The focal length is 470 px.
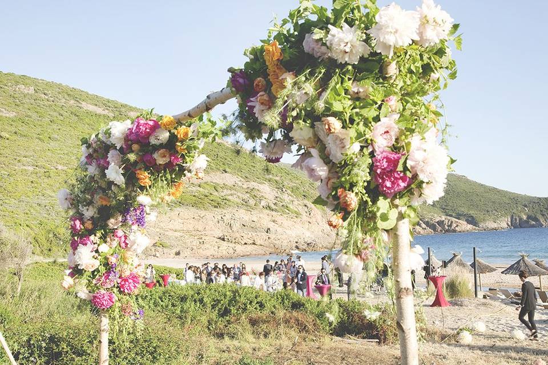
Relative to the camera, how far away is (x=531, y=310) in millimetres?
10492

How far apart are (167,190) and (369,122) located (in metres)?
3.67

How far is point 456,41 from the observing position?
113 inches

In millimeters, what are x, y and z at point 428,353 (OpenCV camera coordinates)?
(2754, 3049, 8289)

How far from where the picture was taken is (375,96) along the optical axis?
2617mm

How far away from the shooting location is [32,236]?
2989 cm

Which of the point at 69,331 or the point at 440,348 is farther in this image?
the point at 440,348

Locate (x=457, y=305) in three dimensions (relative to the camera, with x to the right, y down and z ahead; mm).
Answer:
(6247, 4187, 15875)

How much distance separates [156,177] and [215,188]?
55896mm

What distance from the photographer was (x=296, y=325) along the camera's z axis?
31.3ft

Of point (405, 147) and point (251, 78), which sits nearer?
point (405, 147)

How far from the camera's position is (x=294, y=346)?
27.5 feet

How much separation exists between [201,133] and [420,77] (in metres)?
3.19

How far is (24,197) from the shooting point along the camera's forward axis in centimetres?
3847

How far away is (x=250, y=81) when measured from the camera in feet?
11.1

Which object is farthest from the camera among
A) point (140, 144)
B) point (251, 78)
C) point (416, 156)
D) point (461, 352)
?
point (461, 352)

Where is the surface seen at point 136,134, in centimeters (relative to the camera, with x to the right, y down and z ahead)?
(-159, -56, 539)

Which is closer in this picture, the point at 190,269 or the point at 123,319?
the point at 123,319

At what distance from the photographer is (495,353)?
8.72m

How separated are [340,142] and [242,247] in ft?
155

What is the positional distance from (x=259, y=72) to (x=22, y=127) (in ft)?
197

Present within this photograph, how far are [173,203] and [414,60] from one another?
4946 cm

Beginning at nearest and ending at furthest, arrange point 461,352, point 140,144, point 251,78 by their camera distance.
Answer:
point 251,78 < point 140,144 < point 461,352
